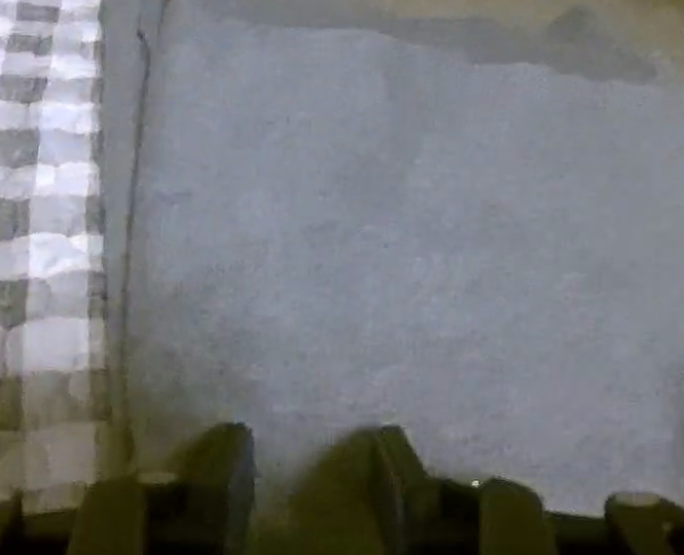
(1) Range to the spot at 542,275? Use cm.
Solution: It's roughly 22.1 centimeters from the lens.
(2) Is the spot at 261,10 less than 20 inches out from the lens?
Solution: Yes.
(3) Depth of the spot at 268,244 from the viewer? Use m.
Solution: Roughly 0.200 meters from the viewpoint.
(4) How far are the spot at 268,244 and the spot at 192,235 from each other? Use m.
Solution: Roughly 0.020 meters.
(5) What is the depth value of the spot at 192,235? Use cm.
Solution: 19.5 centimeters from the camera.
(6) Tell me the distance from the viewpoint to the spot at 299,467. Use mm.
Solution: About 165 millimeters.
